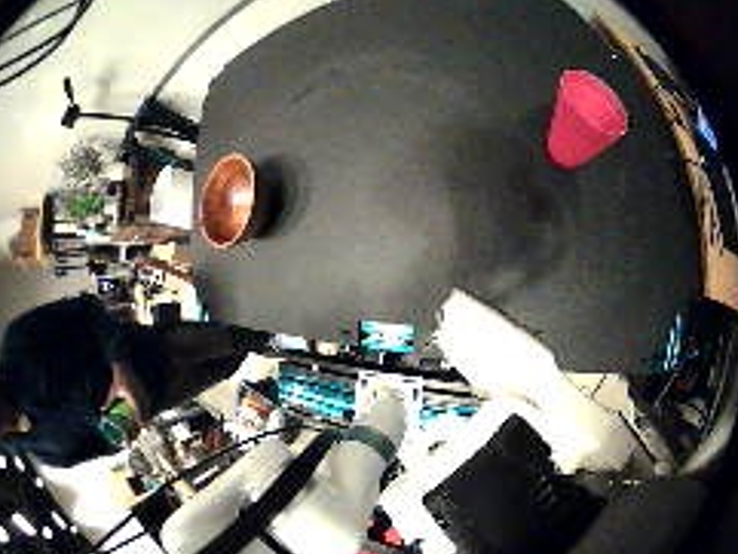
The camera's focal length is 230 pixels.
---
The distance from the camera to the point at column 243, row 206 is forty-six centimetres.
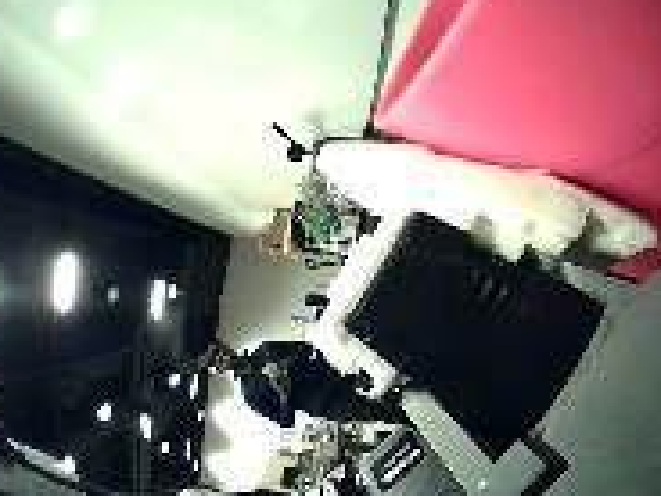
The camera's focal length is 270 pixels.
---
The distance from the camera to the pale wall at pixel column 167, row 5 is fifty-three centimetres.
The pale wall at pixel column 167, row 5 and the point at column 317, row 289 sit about six hundred thirty-eight centimetres from each other.
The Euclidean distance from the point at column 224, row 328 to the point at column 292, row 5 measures seven hundred centimetres.
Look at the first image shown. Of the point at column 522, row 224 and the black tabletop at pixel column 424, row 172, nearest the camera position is the point at column 522, row 224.
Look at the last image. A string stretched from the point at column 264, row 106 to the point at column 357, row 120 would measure forty-two centimetres.
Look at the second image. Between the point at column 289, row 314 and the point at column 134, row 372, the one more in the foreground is the point at column 134, row 372.
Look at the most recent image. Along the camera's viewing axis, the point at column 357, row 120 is one hundred sixteen centimetres out.
